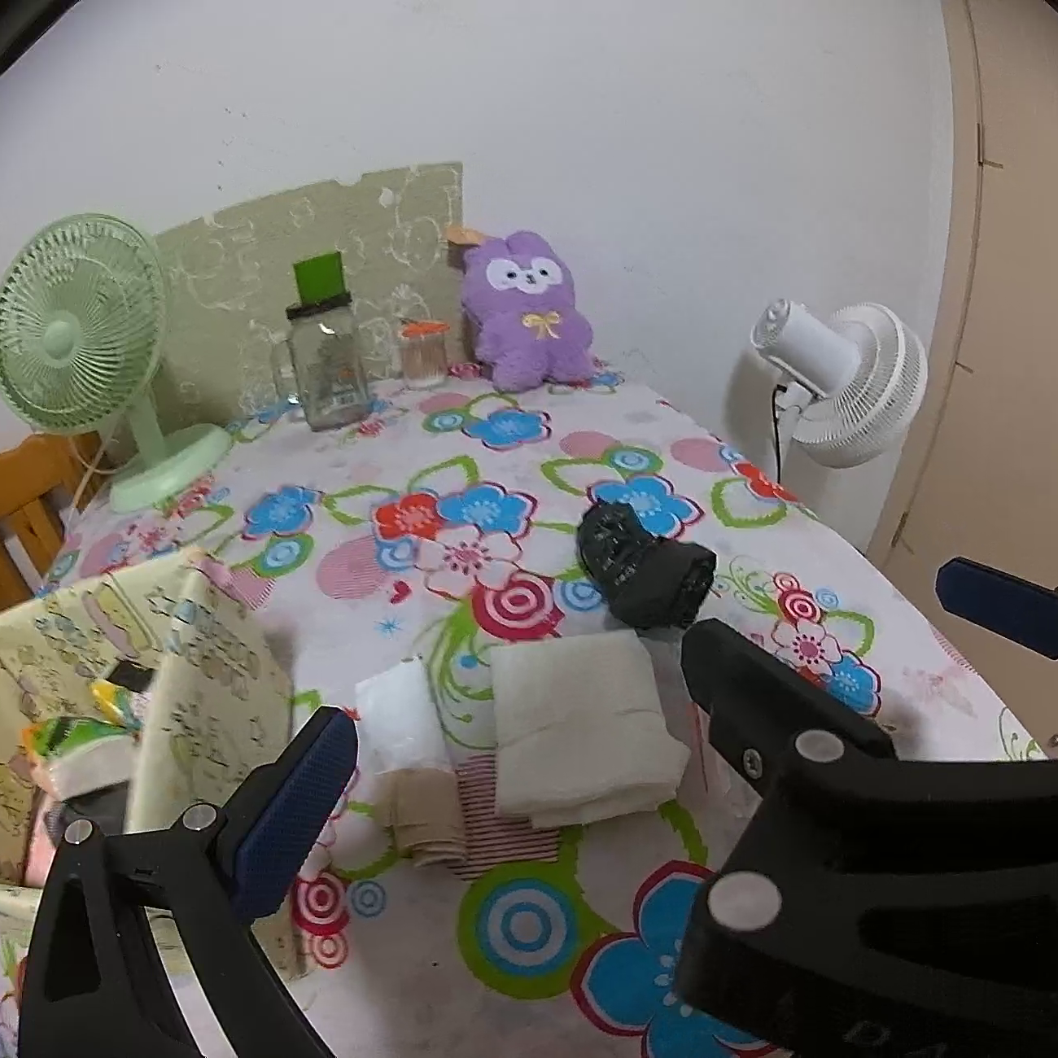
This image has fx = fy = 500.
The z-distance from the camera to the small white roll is 19.9 cm.
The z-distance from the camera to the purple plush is 49.2 cm.
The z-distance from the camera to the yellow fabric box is 15.0 cm.
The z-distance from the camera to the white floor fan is 60.9 cm.
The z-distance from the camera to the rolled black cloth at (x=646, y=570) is 24.0 cm.
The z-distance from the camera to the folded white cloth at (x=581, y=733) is 18.8 cm.
